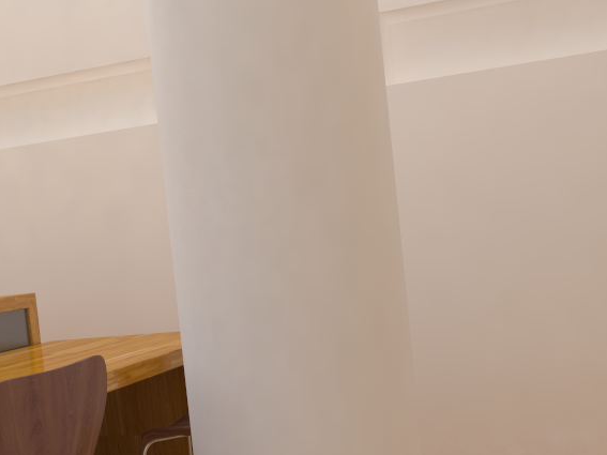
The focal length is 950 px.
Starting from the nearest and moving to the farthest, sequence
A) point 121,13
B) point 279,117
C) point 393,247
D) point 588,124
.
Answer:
1. point 279,117
2. point 393,247
3. point 588,124
4. point 121,13

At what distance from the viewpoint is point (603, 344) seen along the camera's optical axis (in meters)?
3.24

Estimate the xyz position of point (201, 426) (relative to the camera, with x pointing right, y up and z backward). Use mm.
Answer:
(-181, -355, -1668)

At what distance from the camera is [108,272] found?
3786 millimetres

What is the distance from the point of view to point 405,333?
67.2 inches

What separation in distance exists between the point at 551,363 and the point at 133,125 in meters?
1.93

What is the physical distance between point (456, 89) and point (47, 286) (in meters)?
1.81

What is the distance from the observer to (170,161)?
1.68 m

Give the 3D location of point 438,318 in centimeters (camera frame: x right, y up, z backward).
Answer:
(48, -32, -340)

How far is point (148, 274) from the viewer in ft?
12.3

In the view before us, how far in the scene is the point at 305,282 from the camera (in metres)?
1.58

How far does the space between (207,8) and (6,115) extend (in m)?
2.82

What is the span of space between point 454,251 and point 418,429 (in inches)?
67.3

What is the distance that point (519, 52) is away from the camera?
11.6 ft

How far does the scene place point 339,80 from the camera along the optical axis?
162 cm

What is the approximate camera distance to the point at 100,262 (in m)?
3.80

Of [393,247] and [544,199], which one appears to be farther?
[544,199]

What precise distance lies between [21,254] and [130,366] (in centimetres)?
180

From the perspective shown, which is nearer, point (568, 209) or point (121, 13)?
point (568, 209)

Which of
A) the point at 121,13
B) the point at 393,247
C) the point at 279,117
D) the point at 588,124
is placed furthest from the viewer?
the point at 121,13

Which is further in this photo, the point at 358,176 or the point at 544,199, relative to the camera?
the point at 544,199

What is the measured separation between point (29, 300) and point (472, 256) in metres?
1.55

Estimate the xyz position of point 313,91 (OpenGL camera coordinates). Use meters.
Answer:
(0.01, 0.22, -1.59)
